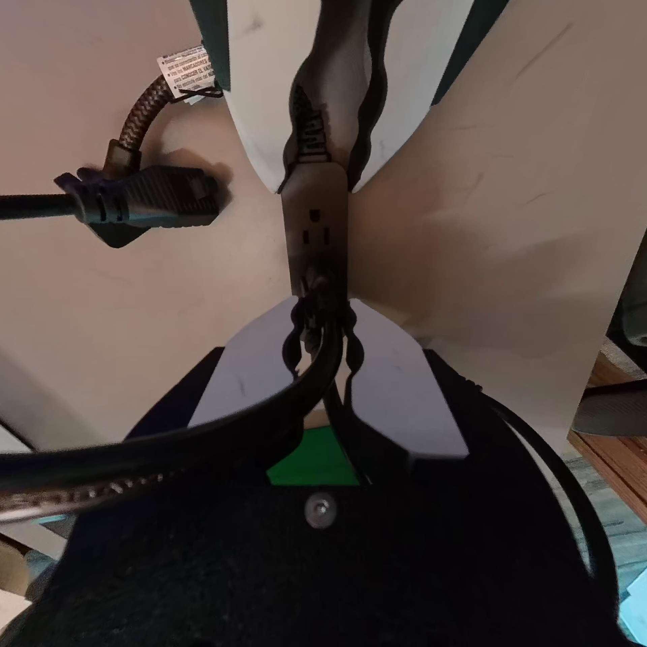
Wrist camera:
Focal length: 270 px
Question: What's the distance between the pale table at column 140, row 332 and the white tag at column 187, row 75, in centimetres?
Answer: ~17.9 cm.

Question: What's the distance between the dark power strip at column 316, row 227 and the black plug at column 320, row 290, in centimetres?
Answer: ~4.8 cm.

Question: What's the distance between the spot at column 307, row 209 and the spot at column 32, row 17, in centimetres?
Answer: ~15.3 cm.

Question: What's the distance between the spot at column 366, row 28 and the spot at column 475, row 256, in centimetres?
Answer: ~15.0 cm.

Question: What's the distance between the spot at column 573, row 621 and the spot at column 415, row 484, in centimetres?
Answer: ~2.7 cm.

Question: Depth-wise, the spot at column 475, row 256 or the dark power strip at column 316, row 227: which comes first?
Answer: The dark power strip at column 316, row 227.

Question: Find the distance between the black plug at column 320, row 290 and the camera. I need it in centimetres.
Answer: ~13.9 cm.

